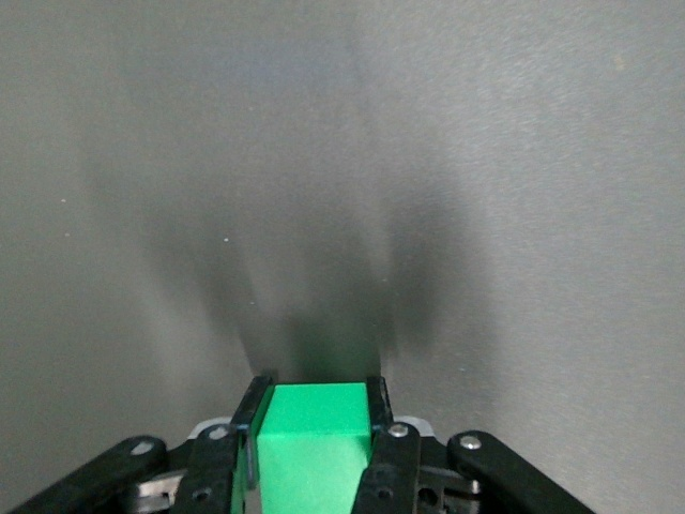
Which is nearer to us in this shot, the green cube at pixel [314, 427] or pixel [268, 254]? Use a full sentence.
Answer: From the camera's viewpoint, the closer of the green cube at pixel [314, 427] and pixel [268, 254] is the green cube at pixel [314, 427].
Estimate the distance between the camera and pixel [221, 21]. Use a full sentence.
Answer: Pixel [221, 21] has a depth from the camera of 14.7 cm.
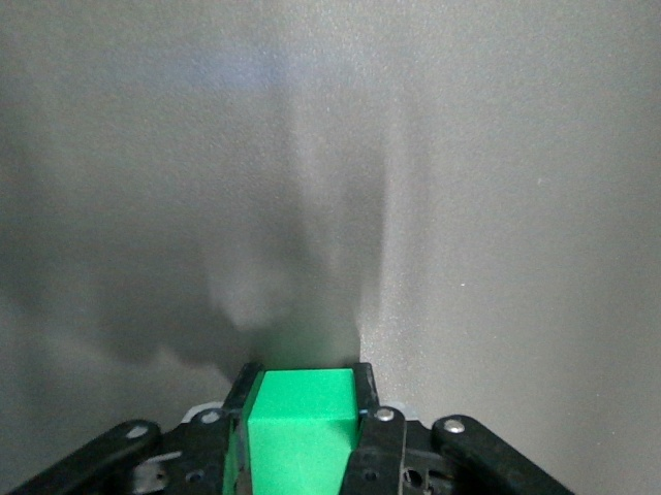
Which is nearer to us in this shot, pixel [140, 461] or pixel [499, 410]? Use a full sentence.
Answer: From the camera's viewpoint, the closer of pixel [140, 461] and pixel [499, 410] is pixel [140, 461].
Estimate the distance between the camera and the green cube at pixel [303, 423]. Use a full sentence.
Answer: The green cube at pixel [303, 423] has a depth from the camera of 12.4 cm.
